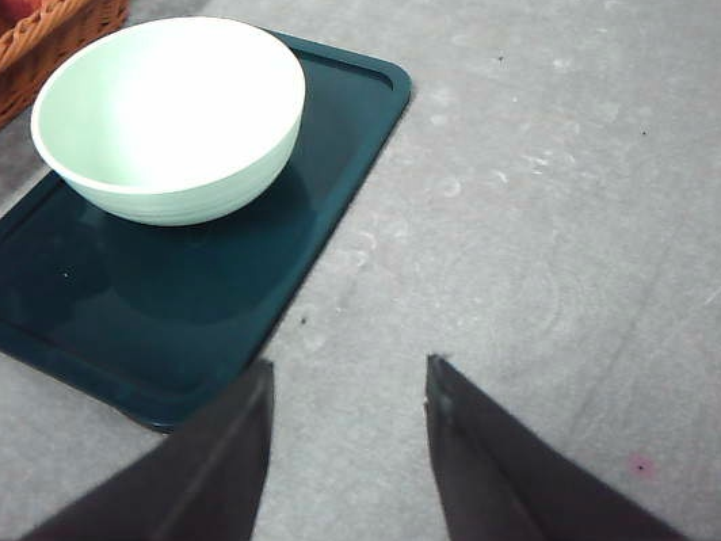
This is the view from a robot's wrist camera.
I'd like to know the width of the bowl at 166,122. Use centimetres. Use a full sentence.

The bowl at 166,122 measures 12.1 cm across.

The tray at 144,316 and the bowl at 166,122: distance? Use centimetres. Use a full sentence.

The distance of the tray at 144,316 from the bowl at 166,122 is about 11.5 cm.

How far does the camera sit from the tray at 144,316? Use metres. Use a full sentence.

From the lens, the tray at 144,316 is about 0.296 m away.

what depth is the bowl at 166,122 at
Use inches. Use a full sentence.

The range from the camera to the bowl at 166,122 is 13.7 in.

